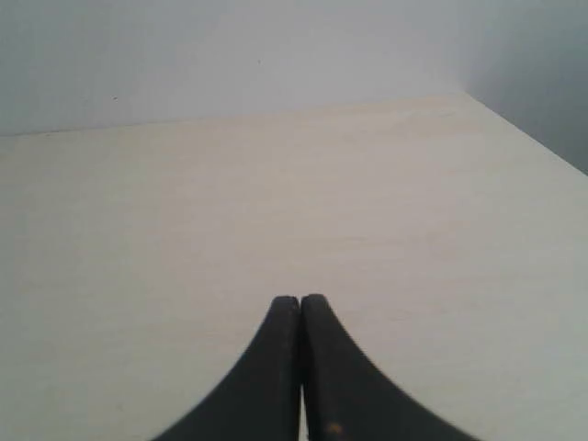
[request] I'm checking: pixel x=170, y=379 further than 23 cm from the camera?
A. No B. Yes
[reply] B
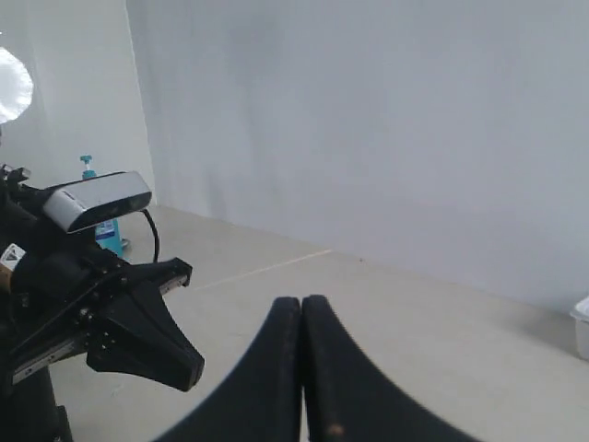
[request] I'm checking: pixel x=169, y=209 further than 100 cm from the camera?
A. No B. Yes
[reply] B
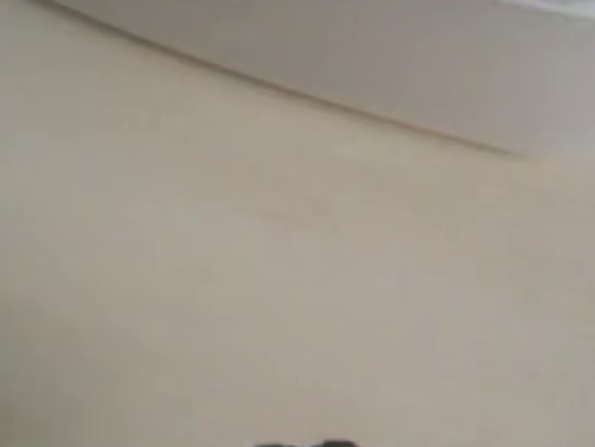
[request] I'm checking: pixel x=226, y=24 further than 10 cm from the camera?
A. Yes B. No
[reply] A
